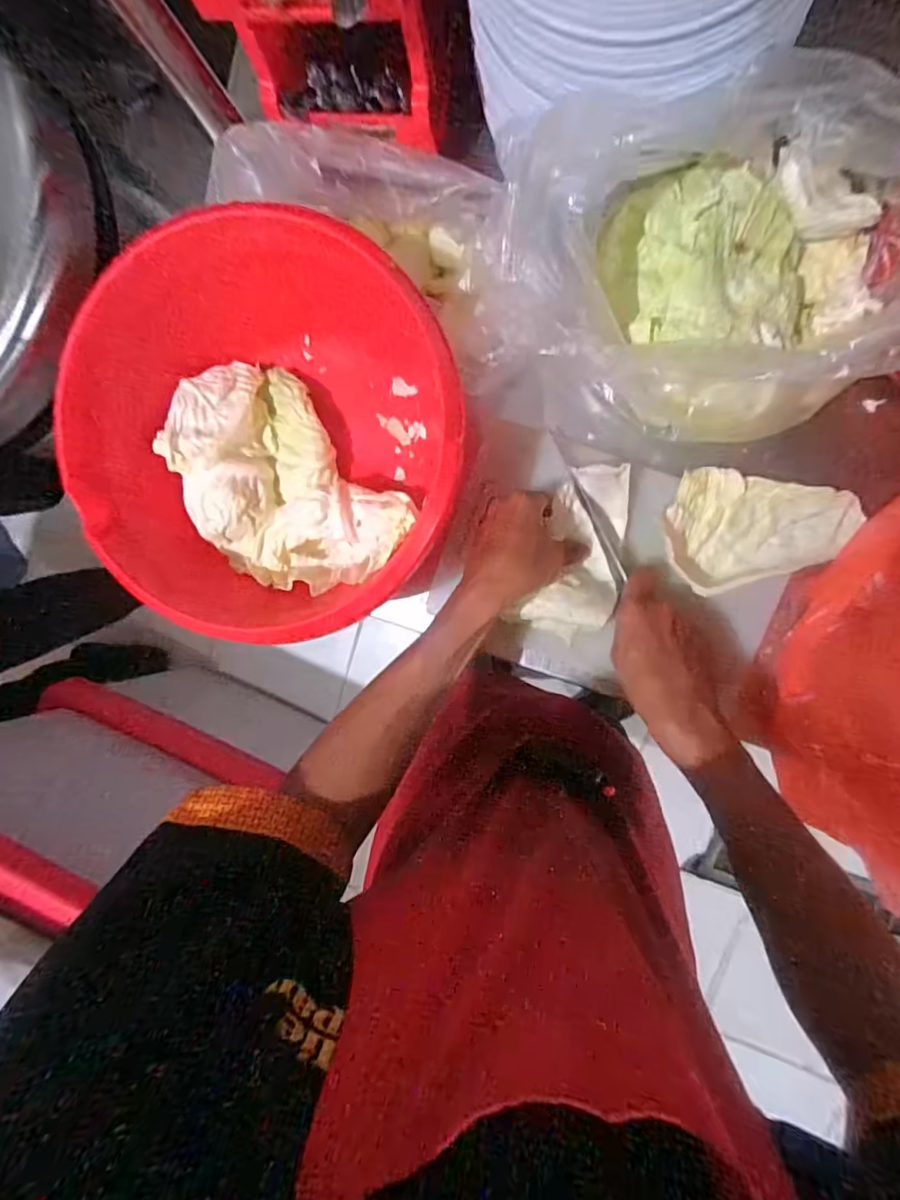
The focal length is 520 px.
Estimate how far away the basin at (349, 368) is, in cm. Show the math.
Endpoints: (267, 204), (267, 646)
Physical span ≈ 37.8 cm
Apparent span = 646 - 204 = 442 px
Depth = focal length · physical span / apparent span = 520 · 37.8 / 442 = 44.5 cm
